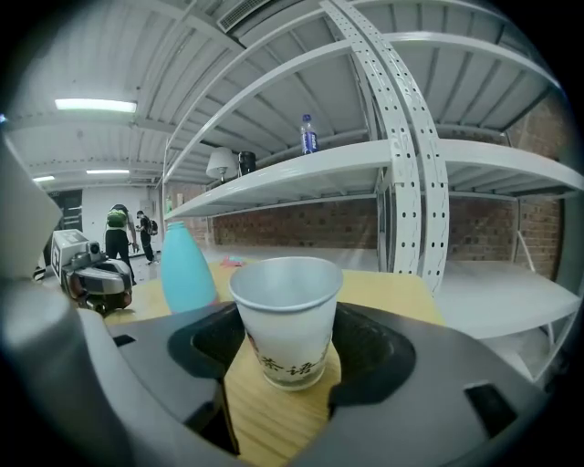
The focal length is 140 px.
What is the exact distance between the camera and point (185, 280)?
0.156m

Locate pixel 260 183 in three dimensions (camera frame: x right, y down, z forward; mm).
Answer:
(-87, -155, 402)

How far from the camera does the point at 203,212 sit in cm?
103.6

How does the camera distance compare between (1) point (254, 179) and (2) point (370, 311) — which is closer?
(2) point (370, 311)

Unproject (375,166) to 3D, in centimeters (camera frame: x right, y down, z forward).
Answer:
(18.4, -14.6, 24.9)

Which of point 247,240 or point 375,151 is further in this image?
point 247,240

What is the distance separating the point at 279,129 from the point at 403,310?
98.5 cm

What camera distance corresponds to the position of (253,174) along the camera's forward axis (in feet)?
1.358

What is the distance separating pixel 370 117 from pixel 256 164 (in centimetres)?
96.5

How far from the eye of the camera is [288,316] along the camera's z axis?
57mm

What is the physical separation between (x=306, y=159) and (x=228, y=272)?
0.359 meters

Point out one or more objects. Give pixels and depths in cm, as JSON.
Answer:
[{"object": "cup", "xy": [287, 320], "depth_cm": 5.7}]

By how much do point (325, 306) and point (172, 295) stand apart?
20.2 centimetres

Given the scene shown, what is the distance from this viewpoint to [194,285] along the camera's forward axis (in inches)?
6.42

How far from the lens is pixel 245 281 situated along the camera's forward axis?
0.304 ft

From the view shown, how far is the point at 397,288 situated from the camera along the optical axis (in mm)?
199

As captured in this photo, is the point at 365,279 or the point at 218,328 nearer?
the point at 218,328

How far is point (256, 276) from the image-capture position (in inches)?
3.88
